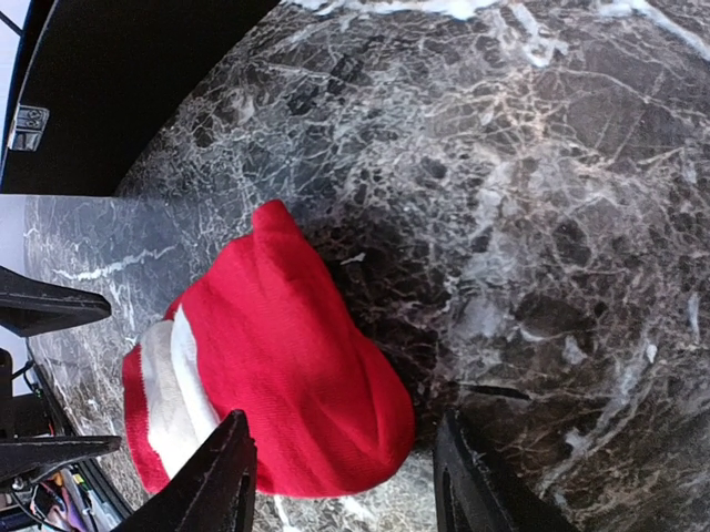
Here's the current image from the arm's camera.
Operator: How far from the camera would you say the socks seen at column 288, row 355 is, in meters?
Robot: 0.095 meters
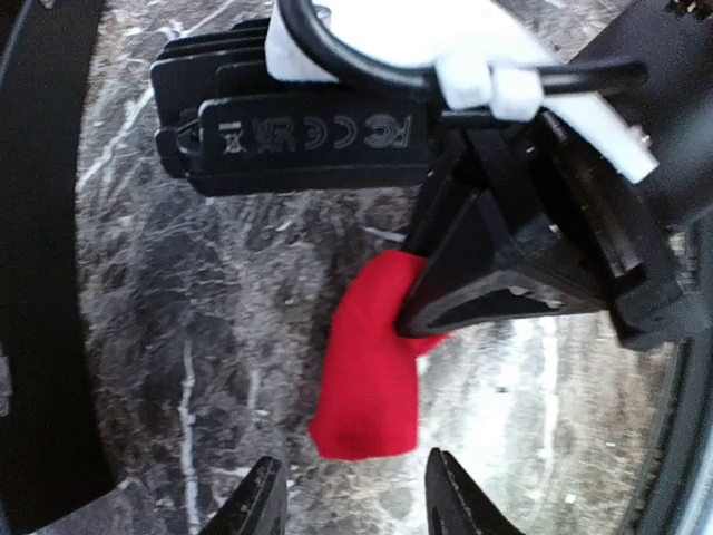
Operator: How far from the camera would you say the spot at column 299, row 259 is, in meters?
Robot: 0.171 meters
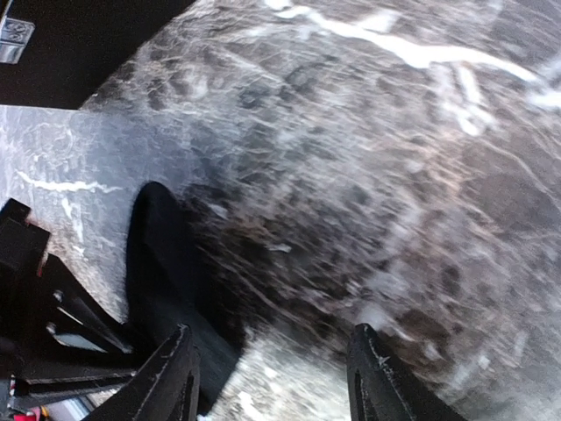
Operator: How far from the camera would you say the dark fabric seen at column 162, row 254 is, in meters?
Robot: 0.123 meters
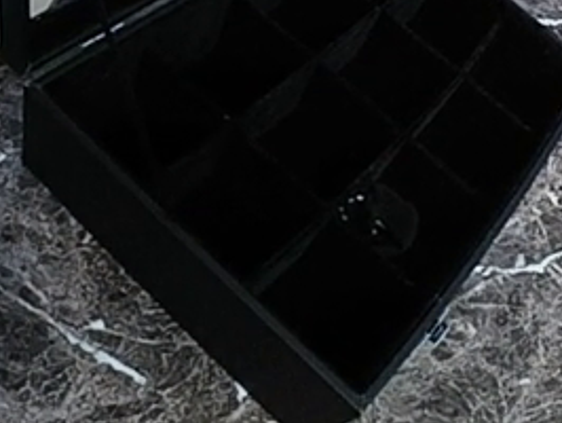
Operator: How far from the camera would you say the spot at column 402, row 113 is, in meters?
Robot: 0.527 meters
